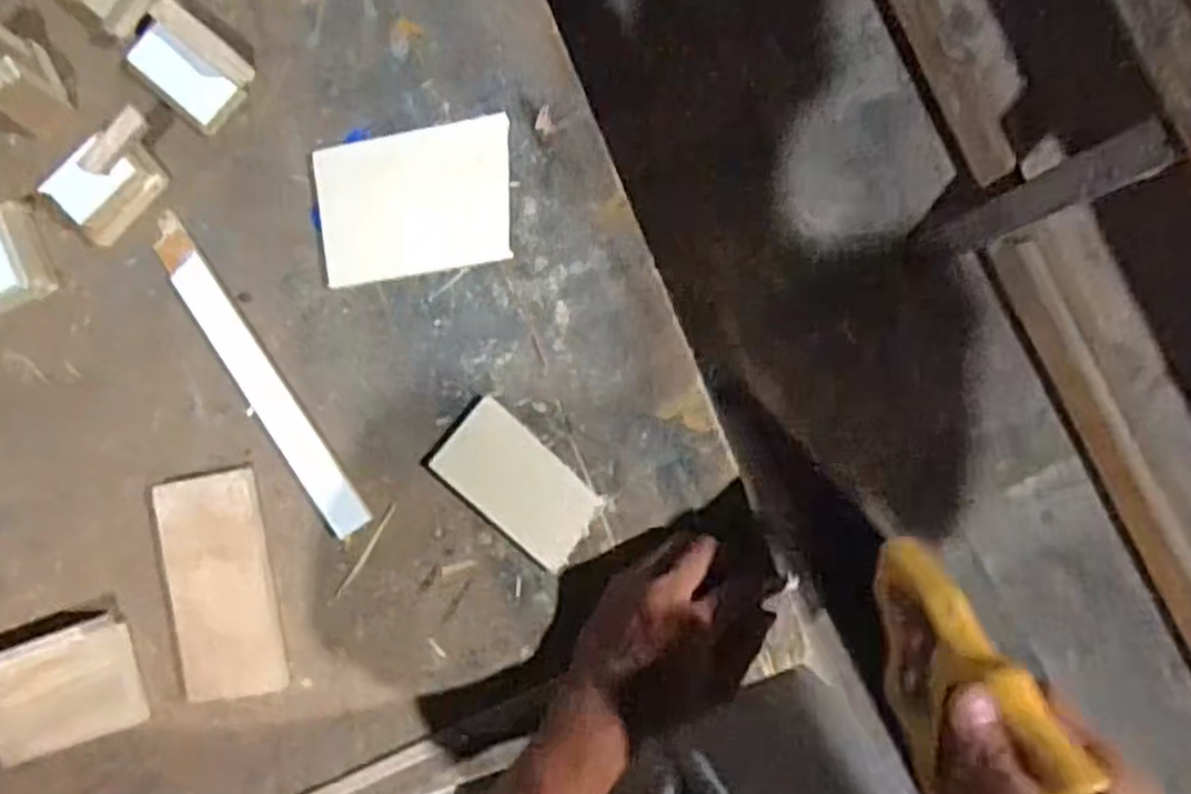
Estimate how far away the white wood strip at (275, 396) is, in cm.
60.3
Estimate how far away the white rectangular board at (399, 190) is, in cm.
58.9
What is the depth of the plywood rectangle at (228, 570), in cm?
59.3
